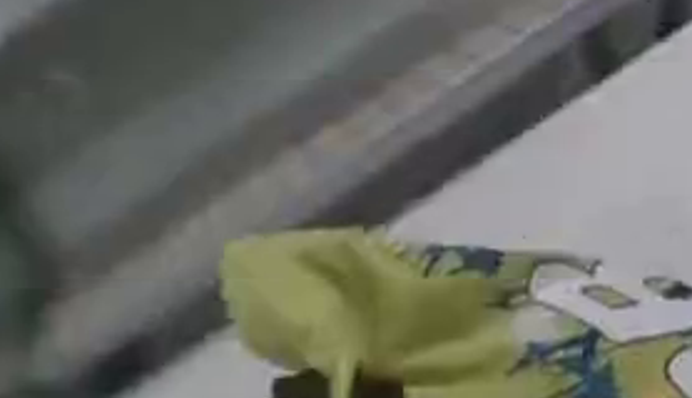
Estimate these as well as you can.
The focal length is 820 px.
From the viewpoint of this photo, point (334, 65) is 131.1 cm away.
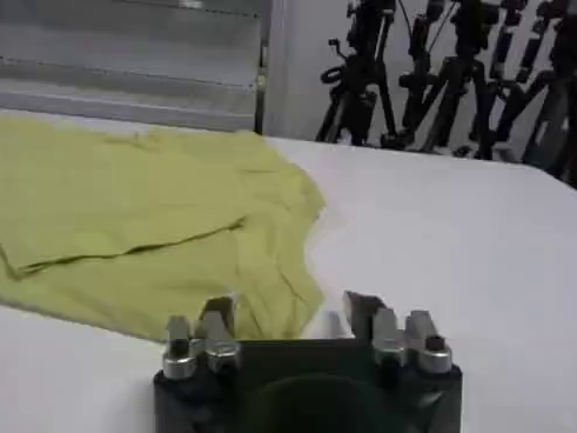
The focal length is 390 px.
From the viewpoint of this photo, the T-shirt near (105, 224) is 30.4 cm away.
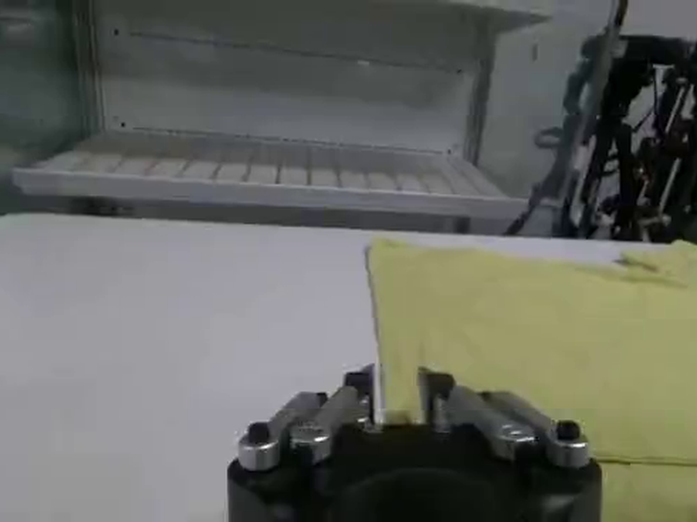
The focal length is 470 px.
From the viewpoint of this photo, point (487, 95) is 114.3 cm away.
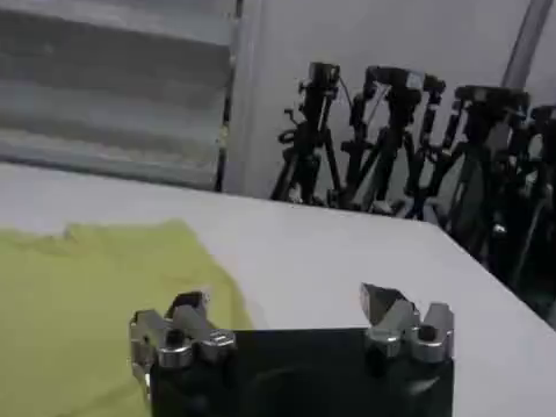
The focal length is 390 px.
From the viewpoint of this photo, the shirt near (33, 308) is 33.5 cm away.
